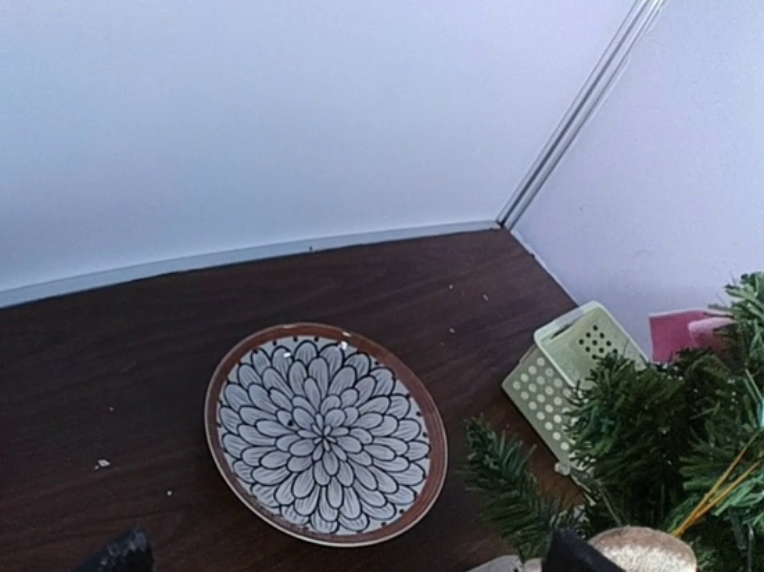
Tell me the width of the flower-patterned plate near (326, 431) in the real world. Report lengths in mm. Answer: The flower-patterned plate near (326, 431): about 202 millimetres.
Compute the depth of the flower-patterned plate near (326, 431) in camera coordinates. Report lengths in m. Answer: Roughly 0.388 metres.
